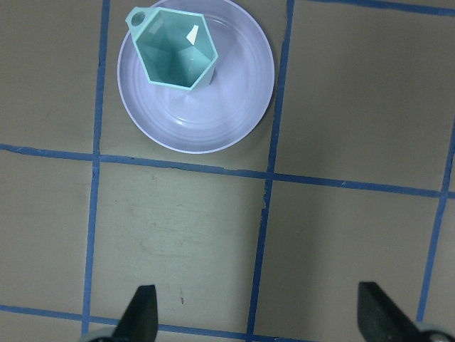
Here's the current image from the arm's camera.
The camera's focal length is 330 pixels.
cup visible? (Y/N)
Y
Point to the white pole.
I'd need a view that shows the white pole, and this one doesn't.
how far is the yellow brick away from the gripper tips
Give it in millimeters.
This image doesn't seem to have a yellow brick in it.
